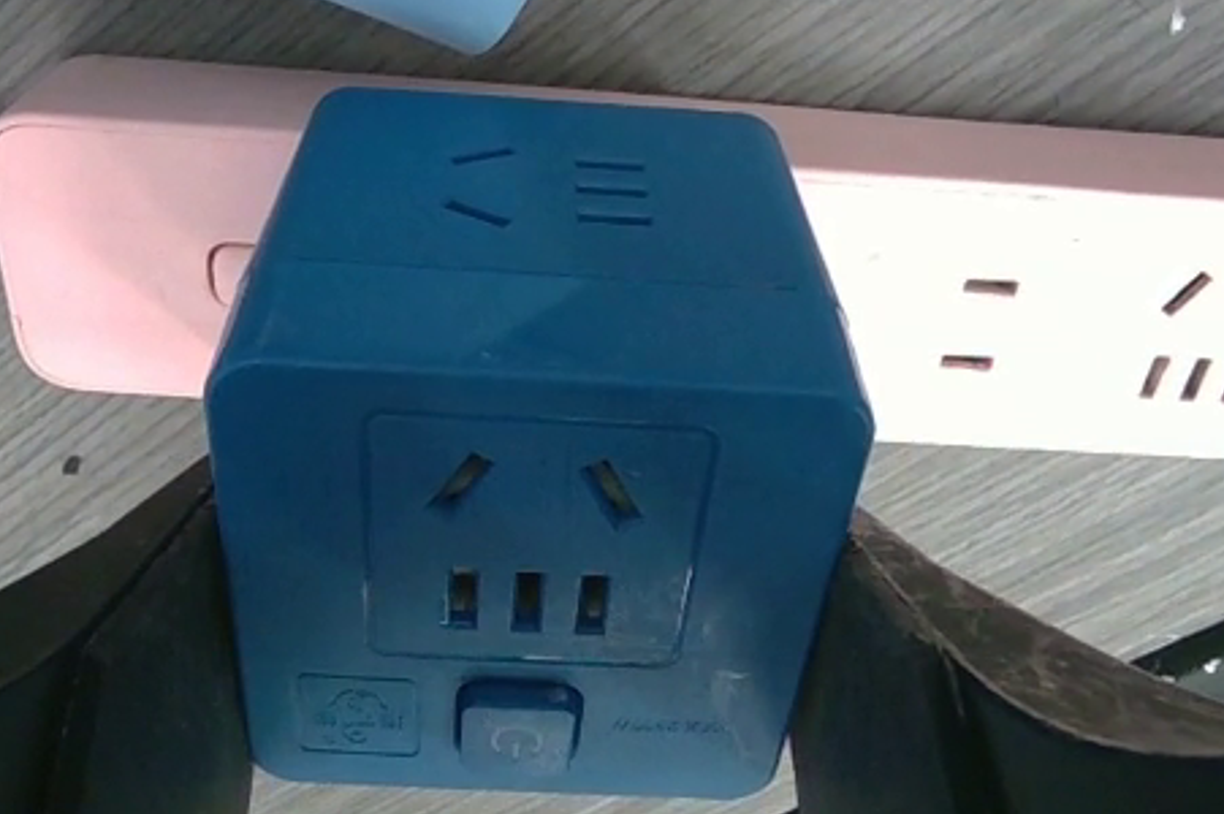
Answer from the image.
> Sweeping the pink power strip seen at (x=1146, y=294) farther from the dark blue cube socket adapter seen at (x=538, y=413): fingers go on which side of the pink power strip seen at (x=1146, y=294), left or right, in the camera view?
left
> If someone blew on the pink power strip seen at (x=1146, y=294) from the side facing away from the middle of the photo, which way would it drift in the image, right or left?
left
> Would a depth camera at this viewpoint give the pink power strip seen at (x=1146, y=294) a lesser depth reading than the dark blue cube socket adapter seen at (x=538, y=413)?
no
